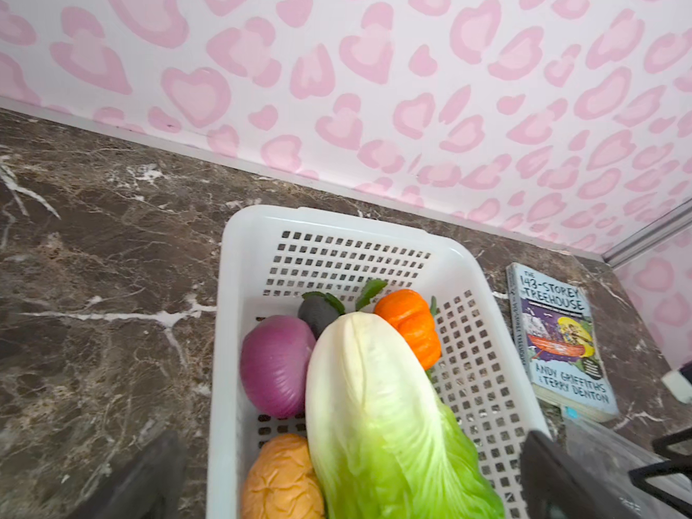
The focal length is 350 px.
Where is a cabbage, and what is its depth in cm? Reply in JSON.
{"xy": [415, 505], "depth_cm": 20.9}
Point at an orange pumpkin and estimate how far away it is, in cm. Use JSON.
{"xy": [401, 308], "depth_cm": 33.5}
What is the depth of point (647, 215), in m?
0.721
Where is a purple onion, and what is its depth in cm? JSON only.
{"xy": [280, 342], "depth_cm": 27.1}
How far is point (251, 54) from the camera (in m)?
0.381
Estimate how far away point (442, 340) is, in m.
0.377
